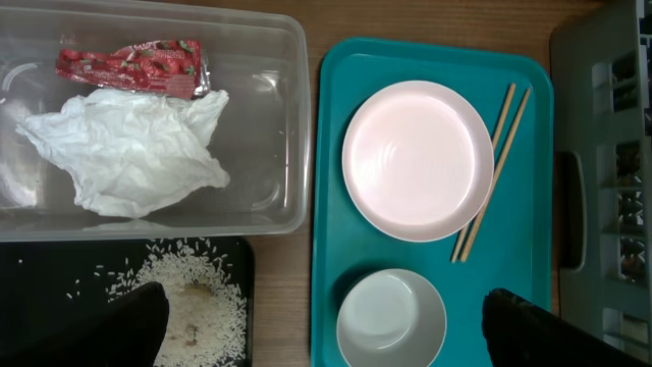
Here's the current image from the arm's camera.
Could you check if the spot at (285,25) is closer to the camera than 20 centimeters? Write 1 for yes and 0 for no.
0
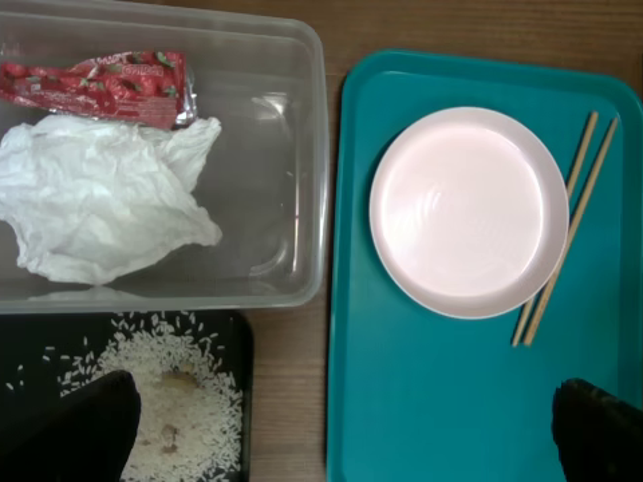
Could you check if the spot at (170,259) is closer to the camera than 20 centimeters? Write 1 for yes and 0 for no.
0
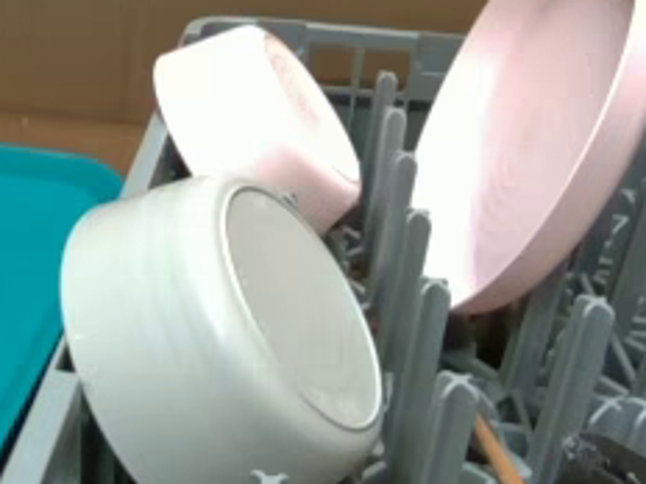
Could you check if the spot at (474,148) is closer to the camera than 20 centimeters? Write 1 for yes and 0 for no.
0
